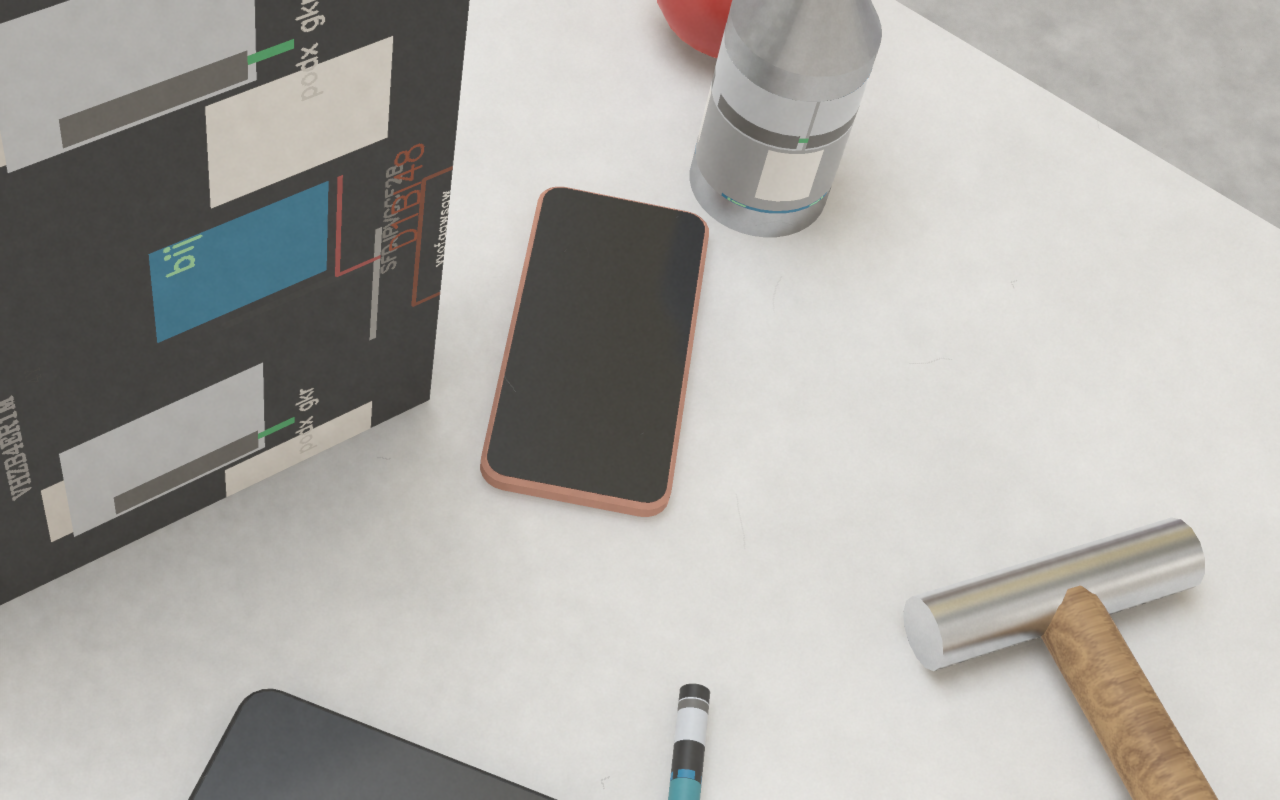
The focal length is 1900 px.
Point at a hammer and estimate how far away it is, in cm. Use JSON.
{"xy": [1081, 640], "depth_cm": 65.8}
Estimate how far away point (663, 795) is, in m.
0.63
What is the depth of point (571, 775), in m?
0.63
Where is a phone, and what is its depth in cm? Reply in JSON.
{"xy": [598, 354], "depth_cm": 71.7}
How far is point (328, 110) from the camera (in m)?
0.54
